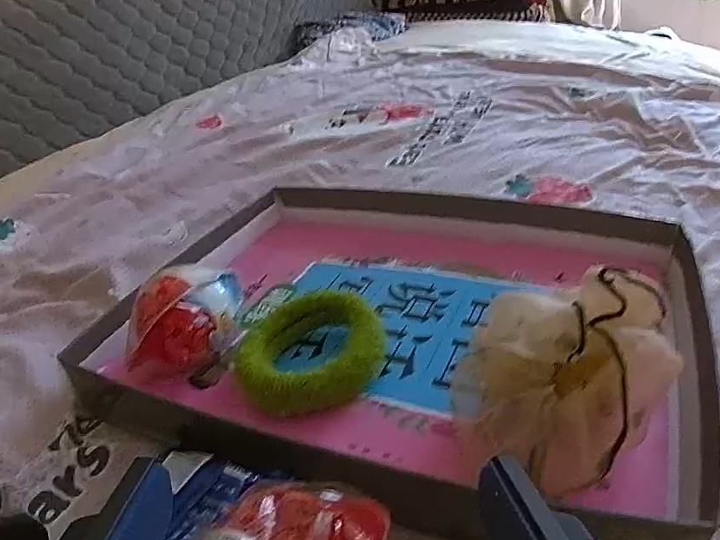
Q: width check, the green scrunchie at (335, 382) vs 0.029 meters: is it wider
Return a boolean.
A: true
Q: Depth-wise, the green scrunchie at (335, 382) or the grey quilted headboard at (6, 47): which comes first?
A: the green scrunchie
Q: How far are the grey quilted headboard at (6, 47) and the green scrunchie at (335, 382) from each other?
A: 82 centimeters
